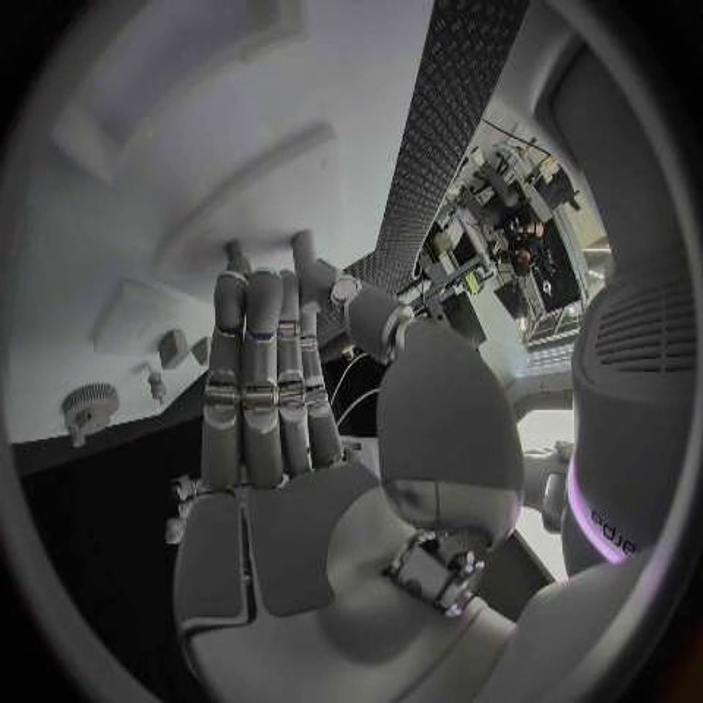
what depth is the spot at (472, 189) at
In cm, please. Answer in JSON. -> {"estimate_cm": 169.3}
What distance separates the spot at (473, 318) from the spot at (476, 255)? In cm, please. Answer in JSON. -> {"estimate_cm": 32.6}
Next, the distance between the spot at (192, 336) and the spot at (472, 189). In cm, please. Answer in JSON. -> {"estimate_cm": 264.8}
